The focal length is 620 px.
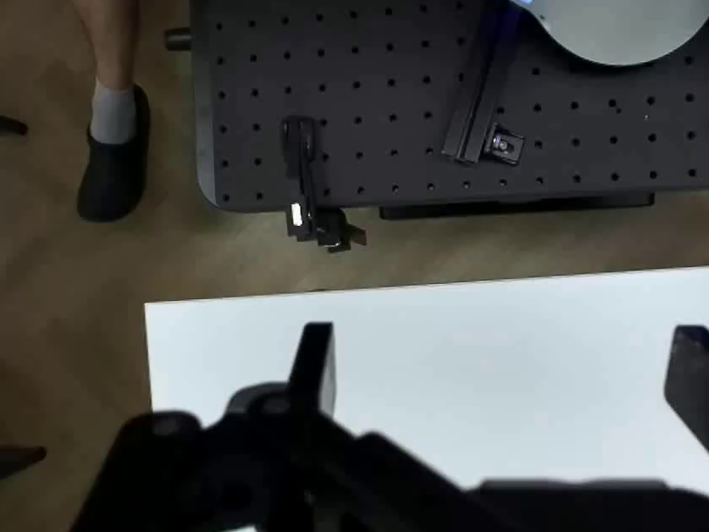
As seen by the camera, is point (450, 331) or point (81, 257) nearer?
point (450, 331)

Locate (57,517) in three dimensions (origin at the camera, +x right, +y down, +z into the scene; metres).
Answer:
(-0.744, 0.631, 1.597)

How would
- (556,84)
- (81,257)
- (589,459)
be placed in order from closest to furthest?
(556,84) < (589,459) < (81,257)

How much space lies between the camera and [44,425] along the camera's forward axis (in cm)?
160.3

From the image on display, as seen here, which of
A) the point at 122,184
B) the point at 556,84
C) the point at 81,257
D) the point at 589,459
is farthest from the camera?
the point at 81,257

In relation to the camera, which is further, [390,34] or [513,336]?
[513,336]

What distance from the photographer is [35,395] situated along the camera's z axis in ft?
5.27

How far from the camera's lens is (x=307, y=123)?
0.53 m

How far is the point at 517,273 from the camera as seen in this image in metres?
1.38

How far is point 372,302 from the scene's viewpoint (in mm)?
717

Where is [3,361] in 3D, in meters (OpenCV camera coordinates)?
(-0.884, 0.242, 1.623)

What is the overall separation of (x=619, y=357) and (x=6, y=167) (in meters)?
1.53

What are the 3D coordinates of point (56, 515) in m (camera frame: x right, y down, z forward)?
(-0.746, 0.627, 1.597)

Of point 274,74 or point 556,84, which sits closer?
point 556,84

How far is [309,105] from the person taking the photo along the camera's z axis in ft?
1.78

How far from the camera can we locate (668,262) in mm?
1326

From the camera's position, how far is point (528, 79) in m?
0.51

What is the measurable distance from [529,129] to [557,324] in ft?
0.86

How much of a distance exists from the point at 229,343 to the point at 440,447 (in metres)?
0.28

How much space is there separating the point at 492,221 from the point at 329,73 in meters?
0.92

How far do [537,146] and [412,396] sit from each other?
333mm

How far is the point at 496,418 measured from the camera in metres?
0.69
